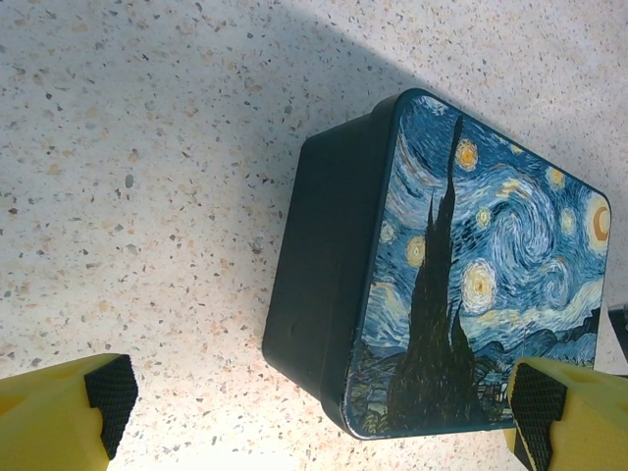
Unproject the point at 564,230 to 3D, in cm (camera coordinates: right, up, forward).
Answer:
(12.8, 0.2, 19.3)

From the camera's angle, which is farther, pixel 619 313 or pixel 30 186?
pixel 619 313

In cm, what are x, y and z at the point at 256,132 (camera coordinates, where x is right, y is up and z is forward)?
(-2.8, 5.0, 18.8)

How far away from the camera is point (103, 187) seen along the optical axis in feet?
0.506

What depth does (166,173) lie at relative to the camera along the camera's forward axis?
0.547ft

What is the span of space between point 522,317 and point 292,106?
15.2 centimetres

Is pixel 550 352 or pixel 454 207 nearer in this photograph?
pixel 454 207

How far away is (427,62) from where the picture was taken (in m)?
0.248

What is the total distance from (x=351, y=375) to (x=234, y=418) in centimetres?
8.7

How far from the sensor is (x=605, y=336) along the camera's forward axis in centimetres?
37.9

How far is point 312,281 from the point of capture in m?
0.158

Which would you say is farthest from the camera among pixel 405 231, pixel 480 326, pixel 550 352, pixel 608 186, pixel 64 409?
pixel 608 186

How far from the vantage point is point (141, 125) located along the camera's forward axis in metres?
0.162

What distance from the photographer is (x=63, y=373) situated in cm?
7.9

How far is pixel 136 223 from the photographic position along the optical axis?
0.161m

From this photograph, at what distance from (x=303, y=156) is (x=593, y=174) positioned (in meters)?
0.323

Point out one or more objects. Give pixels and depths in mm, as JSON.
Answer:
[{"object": "tin box", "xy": [461, 285], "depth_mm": 154}]

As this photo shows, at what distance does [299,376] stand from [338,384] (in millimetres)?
28
